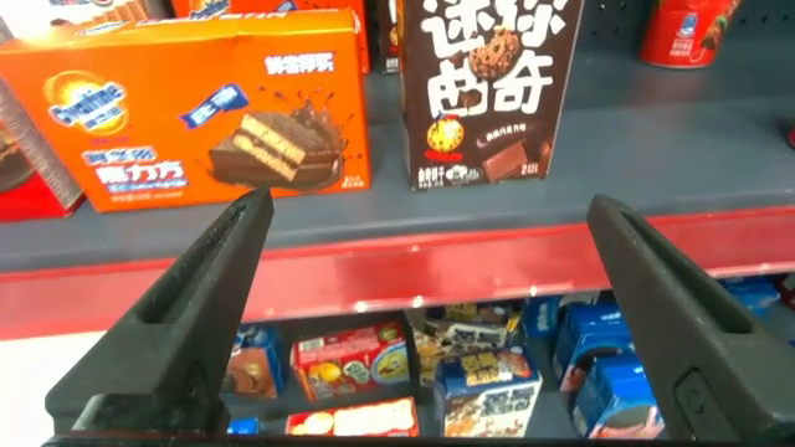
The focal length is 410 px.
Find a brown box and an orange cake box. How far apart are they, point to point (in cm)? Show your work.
Brown box: pixel (487, 49), depth: about 21.1 cm
Orange cake box: pixel (191, 111), depth: about 22.3 cm
Offset in the image plane: about 16.2 cm
Depth offset = 22.3 - 21.1 = 1.2 cm
Total distance = sqrt(offset in the image plane^2 + depth offset^2) = sqrt(16.2^2 + 1.2^2) = 16.2 cm
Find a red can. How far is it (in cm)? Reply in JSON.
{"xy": [688, 24], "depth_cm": 38.6}
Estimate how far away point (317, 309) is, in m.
0.235
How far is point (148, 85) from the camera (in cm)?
21.2
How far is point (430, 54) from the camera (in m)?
0.209
